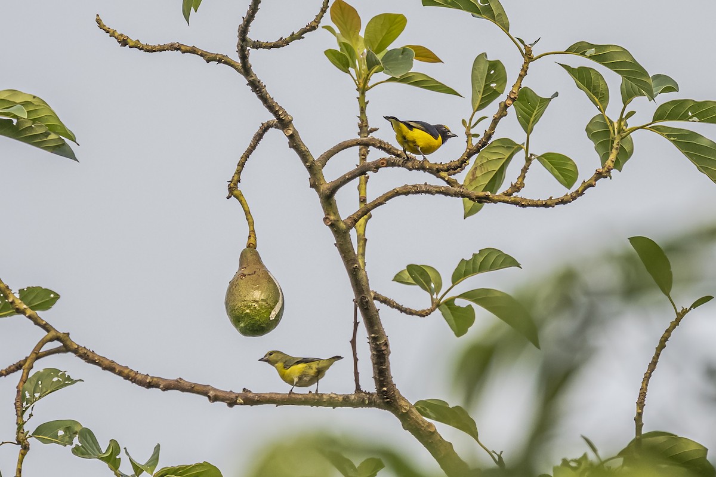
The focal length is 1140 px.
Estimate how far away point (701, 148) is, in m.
1.42
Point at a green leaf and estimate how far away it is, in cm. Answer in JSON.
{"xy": [616, 63], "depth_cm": 137.7}
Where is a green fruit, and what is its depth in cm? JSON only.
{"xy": [253, 297], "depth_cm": 142.6}
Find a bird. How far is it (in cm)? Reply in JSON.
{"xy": [298, 368], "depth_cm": 159.0}
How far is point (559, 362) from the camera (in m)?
0.80
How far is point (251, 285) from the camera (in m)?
1.44
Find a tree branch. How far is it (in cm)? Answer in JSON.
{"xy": [167, 48], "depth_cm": 132.8}
